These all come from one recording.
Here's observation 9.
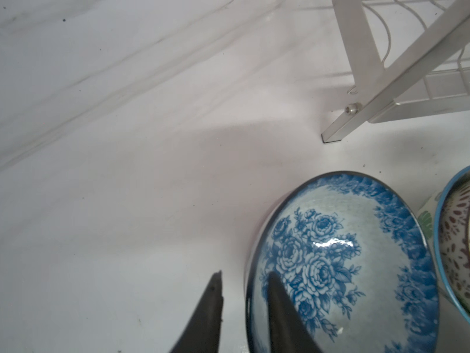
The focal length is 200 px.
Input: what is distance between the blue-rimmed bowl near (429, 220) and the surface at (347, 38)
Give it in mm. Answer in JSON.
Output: {"estimate_mm": 151}
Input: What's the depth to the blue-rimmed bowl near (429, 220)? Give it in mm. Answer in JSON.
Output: {"estimate_mm": 142}
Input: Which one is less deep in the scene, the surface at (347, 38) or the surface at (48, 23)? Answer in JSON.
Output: {"estimate": "surface at (347, 38)"}
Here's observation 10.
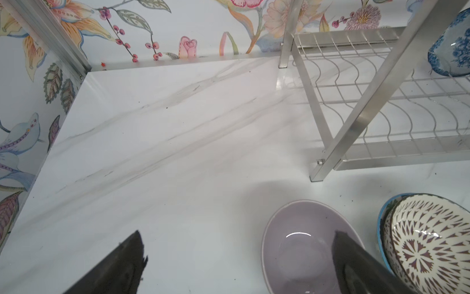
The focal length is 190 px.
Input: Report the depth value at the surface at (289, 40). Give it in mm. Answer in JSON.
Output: {"estimate_mm": 393}
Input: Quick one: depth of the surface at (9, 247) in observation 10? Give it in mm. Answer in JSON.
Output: {"estimate_mm": 291}
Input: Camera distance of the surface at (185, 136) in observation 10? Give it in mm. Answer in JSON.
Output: {"estimate_mm": 369}
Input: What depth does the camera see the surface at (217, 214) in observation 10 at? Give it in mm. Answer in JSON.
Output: {"estimate_mm": 301}
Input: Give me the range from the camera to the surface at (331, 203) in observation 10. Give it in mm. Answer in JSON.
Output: {"estimate_mm": 301}
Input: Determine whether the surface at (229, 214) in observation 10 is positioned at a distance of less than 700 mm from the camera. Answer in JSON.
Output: {"estimate": true}
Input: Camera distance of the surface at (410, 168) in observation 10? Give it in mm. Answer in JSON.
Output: {"estimate_mm": 322}
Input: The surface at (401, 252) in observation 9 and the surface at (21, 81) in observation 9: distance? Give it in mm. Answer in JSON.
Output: {"estimate_mm": 369}
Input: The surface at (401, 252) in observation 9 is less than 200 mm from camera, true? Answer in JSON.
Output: {"estimate": true}
